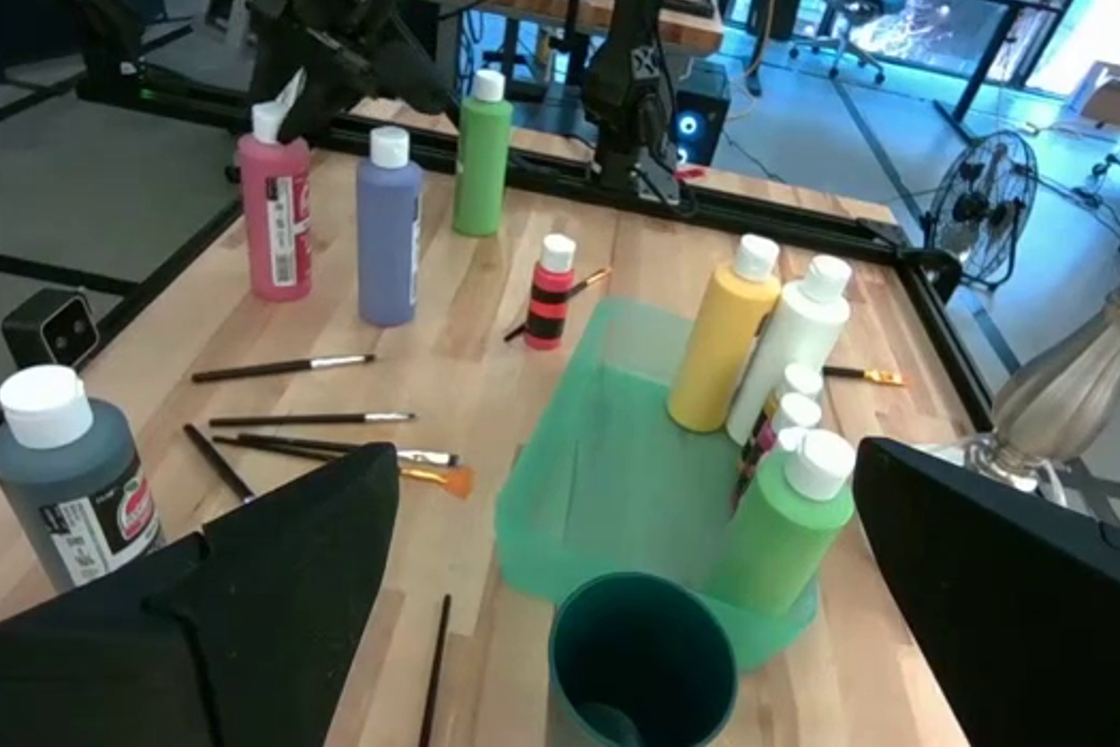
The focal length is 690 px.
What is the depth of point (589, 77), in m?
0.756
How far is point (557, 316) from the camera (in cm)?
59.0
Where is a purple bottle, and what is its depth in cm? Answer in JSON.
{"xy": [391, 173], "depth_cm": 51.2}
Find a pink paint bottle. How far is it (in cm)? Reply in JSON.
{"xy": [272, 161], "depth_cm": 51.5}
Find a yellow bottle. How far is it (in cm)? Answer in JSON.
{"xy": [741, 289], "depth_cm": 47.4}
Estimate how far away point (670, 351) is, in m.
0.578
